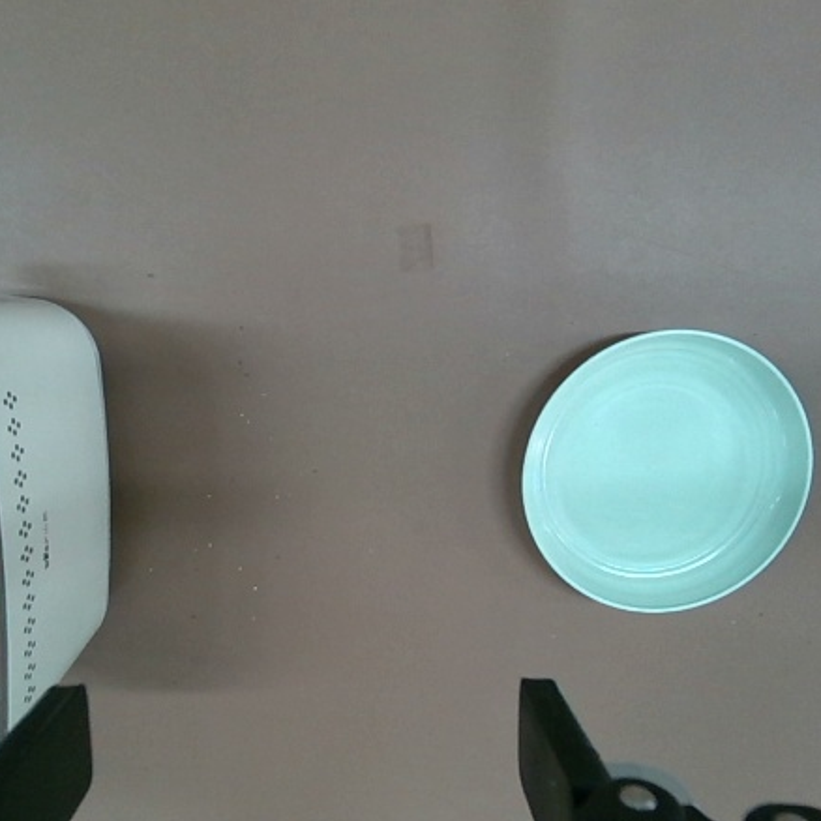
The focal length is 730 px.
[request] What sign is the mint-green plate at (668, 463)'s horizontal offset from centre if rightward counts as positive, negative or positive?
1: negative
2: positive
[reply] 2
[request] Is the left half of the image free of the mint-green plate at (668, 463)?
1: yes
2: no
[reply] 1
